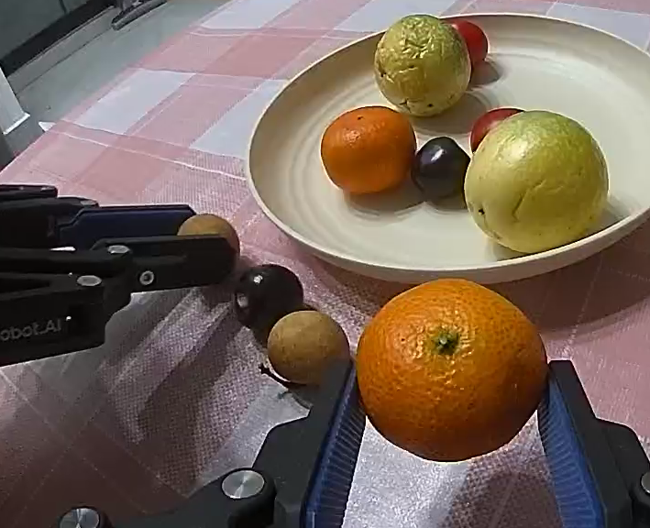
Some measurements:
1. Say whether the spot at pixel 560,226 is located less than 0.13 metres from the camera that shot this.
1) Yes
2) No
2
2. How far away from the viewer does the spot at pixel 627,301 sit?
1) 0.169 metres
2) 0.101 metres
1
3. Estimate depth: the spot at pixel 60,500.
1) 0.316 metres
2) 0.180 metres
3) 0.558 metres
2
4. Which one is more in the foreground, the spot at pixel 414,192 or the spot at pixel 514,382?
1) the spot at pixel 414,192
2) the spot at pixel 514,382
2
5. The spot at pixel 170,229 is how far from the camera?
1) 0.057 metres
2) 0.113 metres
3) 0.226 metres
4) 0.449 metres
3
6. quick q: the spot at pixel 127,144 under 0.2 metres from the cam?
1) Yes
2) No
2
